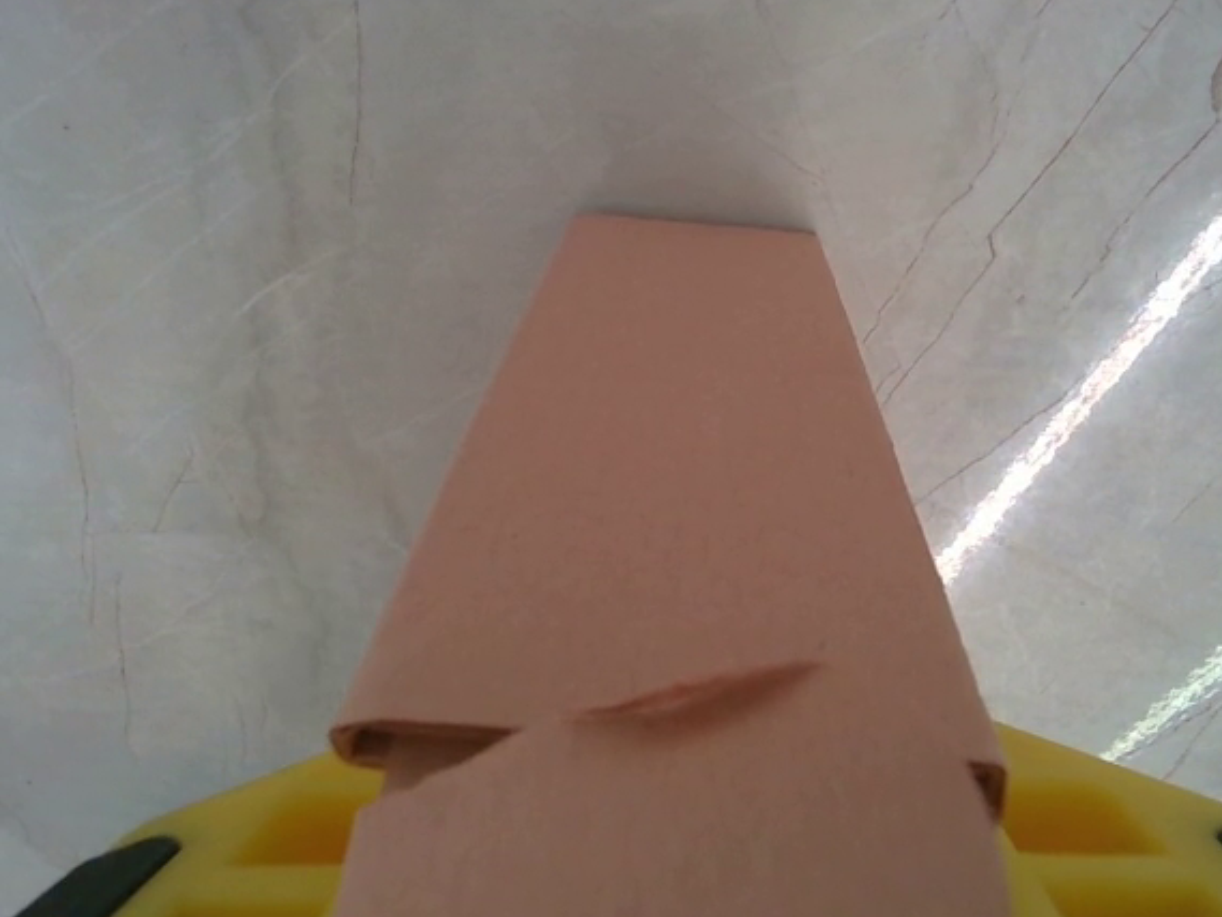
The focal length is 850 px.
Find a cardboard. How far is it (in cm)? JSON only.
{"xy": [744, 802], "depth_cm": 5.2}
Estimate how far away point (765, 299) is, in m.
0.114
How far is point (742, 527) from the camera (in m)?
0.073
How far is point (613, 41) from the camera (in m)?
0.125
